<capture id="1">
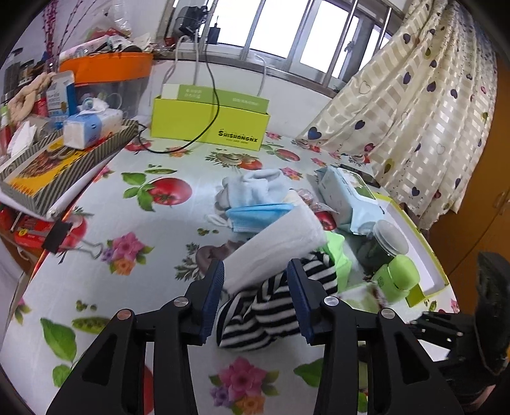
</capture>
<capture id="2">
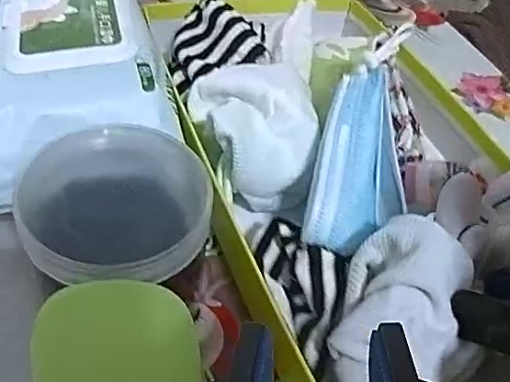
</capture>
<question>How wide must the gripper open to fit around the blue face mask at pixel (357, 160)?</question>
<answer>~3.4 centimetres.</answer>
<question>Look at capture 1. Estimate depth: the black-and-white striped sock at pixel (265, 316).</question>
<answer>~13.1 centimetres.</answer>
